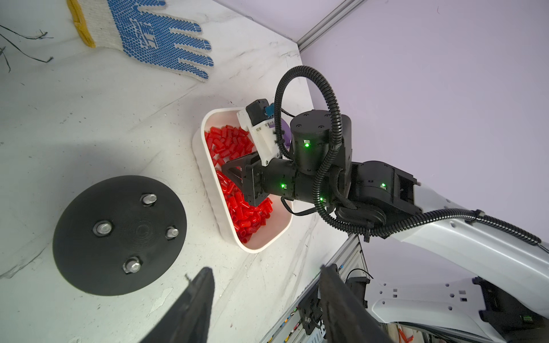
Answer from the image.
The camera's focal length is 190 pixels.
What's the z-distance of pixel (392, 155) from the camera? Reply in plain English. I'd estimate 0.639 meters.
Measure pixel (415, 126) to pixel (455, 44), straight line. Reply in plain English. Roughly 0.206 meters in a straight line.
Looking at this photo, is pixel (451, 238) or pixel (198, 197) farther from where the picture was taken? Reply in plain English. Pixel (198, 197) is the farther one.
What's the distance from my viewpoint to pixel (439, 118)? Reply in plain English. Around 0.545 meters.
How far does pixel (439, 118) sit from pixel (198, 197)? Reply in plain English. Close to 0.667 meters.
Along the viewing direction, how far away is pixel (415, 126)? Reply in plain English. Estimated at 0.585 meters.
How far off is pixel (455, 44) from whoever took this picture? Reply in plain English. Maybe 0.497 meters.
